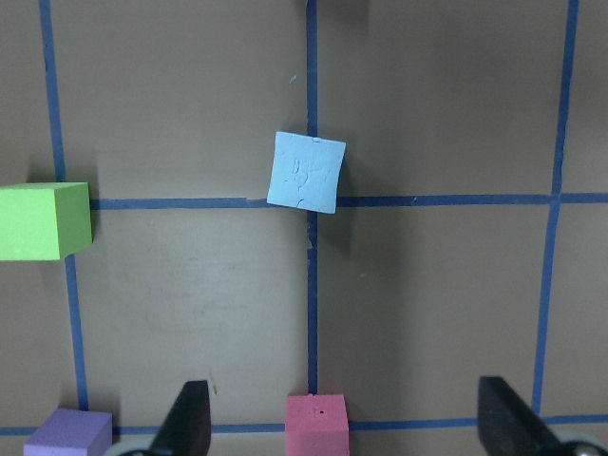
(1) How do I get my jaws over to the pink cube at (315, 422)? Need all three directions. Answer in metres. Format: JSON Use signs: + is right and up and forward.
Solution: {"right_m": -0.01, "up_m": -0.16, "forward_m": 0.24}
